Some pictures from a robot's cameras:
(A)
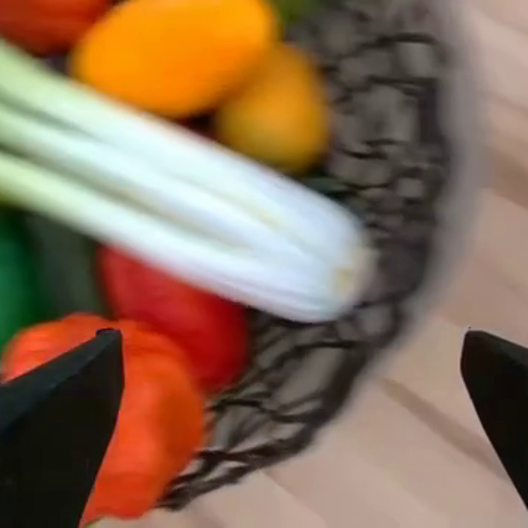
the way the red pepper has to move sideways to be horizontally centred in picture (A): right.
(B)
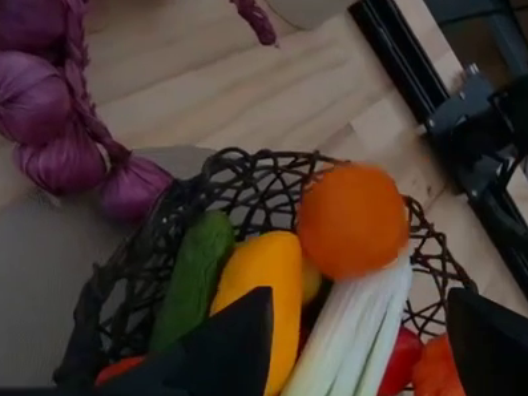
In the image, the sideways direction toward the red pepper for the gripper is right.
